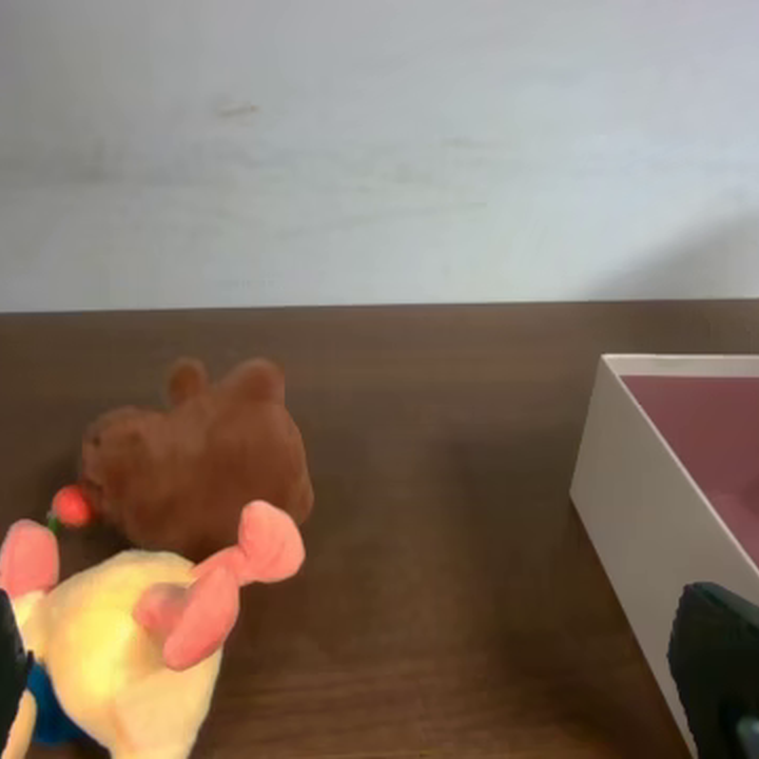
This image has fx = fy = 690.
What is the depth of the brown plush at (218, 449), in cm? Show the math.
True size ≈ 11.1 cm
Edges: (87, 501), (291, 421)
Size in pixels = √((291 − 87)² + (501 − 421)²) = 219 px
Distance = focal length × true size ÷ size in pixels = 690 × 11.1 ÷ 219 = 35.0 cm
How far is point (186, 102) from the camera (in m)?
0.53
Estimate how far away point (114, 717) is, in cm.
22.9
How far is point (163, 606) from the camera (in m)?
0.23
